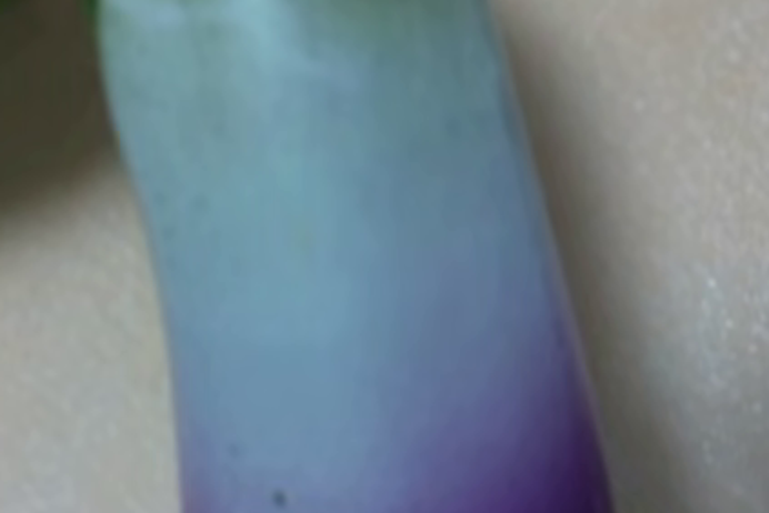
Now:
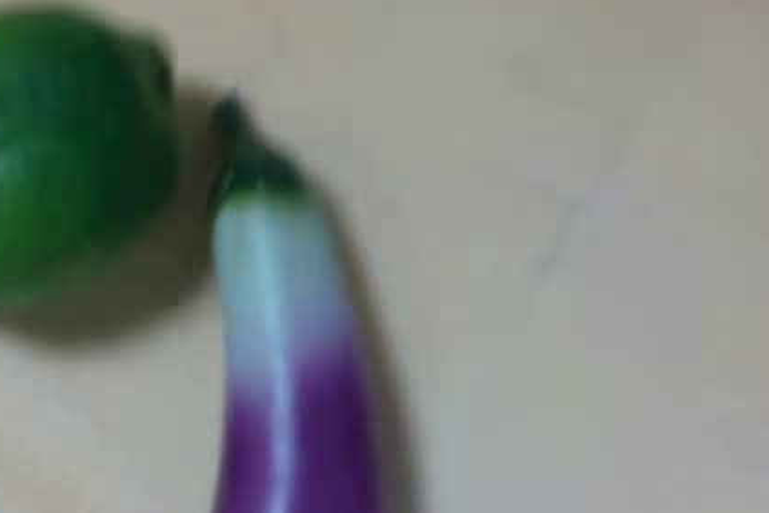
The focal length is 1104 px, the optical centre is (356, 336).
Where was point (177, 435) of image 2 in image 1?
[102, 437]
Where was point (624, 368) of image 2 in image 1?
out of view
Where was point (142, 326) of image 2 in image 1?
[25, 214]
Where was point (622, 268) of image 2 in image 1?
out of view
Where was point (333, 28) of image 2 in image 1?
out of view
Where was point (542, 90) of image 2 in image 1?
out of view
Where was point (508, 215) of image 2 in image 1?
out of view
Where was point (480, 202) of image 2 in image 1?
out of view
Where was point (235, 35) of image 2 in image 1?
out of view
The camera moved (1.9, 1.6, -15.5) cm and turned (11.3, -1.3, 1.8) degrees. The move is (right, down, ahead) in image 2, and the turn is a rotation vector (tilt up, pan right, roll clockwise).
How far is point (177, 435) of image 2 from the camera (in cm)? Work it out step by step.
Same point in image 1: (102, 437)
Lens distortion: small
With the camera's turn undone = (102, 437) rotated by (-11.3, 1.3, -1.8) degrees = (126, 670)
Shift in y = 670 - 435 = 235 px
Pixels from centre = 670 - 336 = 334 px
Depth = (focal length · move down - pixels from centre · move ahead) / shift = (1104 · 1.6 - 334 · (-15.5)) / 235 = (1766.4 - (-5177)) / 235 = 6943.4 / 235 = 29.5 cm
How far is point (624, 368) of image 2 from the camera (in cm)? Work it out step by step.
Same point in image 1: out of view, so can't triangulate
Depth by eye ≈ 29.9 cm
